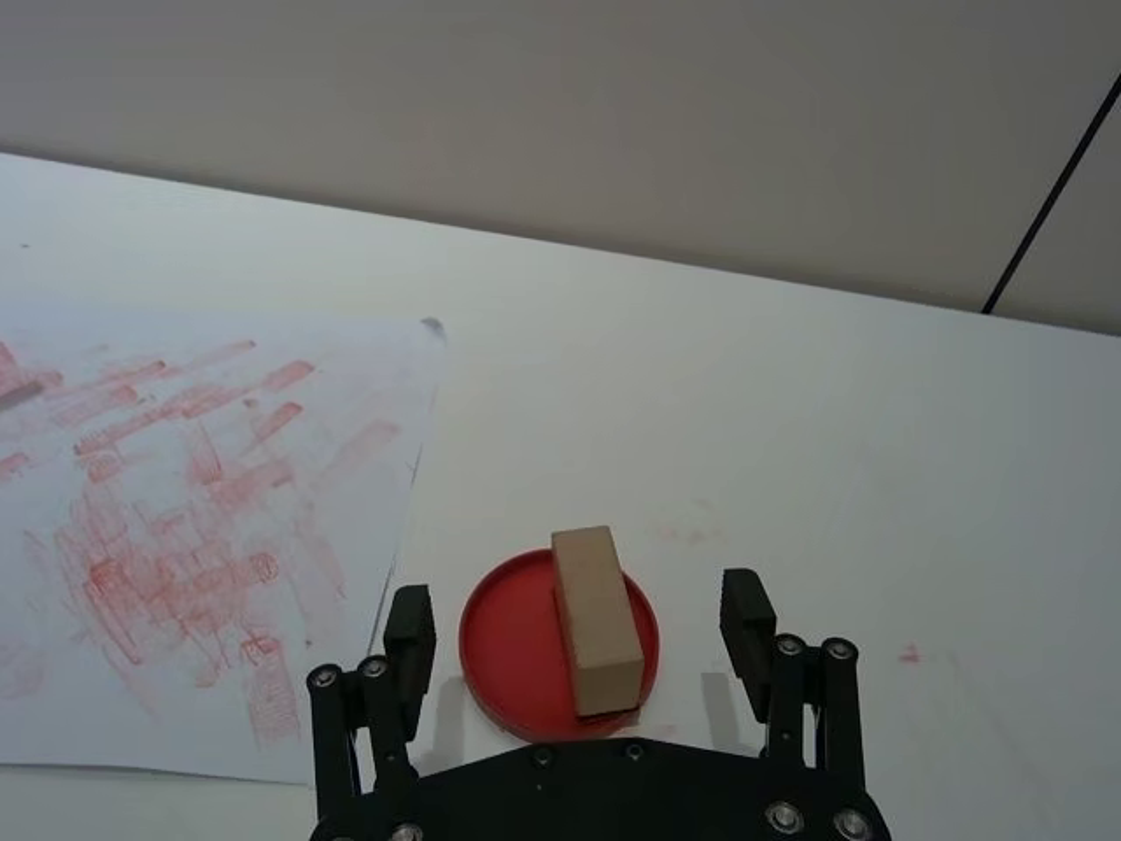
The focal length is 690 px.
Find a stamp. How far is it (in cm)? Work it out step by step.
Pixel: (594, 617)
Edge pixels: (583, 527), (614, 712)
Size in pixels = √((614 - 583)² + (712 - 527)²) = 188 px
Physical size ≈ 5.5 cm
Distance = focal length · physical size / size in pixels = 690 · 5.5 / 188 = 20.2 cm
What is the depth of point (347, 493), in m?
0.27
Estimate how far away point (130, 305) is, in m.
0.34
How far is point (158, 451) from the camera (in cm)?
27.7
